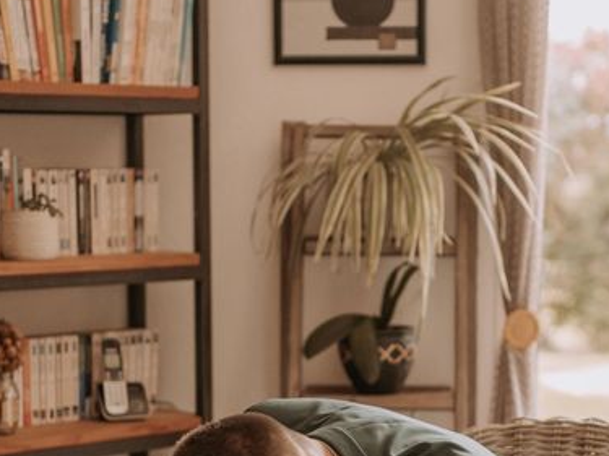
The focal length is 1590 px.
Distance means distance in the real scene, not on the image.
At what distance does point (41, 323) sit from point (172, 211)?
471mm

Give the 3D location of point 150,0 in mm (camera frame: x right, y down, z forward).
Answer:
(-366, -540, 3793)

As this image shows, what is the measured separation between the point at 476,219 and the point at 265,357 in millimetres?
680

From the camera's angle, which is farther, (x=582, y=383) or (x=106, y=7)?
(x=582, y=383)

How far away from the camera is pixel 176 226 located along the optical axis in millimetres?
4209

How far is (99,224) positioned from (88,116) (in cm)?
36

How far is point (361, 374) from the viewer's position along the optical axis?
3.94 metres

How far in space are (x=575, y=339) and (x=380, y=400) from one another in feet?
7.41

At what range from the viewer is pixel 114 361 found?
3851 millimetres

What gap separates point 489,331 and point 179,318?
835 mm

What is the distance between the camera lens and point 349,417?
7.66 feet

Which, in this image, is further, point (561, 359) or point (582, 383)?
point (561, 359)

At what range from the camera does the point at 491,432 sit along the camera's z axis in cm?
292

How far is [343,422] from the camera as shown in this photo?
2281 millimetres

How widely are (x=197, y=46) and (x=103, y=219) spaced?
1.56 ft

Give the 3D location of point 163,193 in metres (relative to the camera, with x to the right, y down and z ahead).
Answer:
(-0.37, -0.09, 4.19)

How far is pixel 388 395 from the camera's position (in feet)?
13.1

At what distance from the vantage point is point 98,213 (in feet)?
12.5

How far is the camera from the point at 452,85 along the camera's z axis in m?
4.26

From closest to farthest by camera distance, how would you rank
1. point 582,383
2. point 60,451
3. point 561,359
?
point 60,451, point 582,383, point 561,359

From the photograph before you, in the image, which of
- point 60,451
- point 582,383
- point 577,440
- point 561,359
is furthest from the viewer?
point 561,359

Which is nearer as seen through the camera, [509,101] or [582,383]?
[509,101]

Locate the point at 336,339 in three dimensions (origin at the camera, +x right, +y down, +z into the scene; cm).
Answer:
(8, 28, 393)
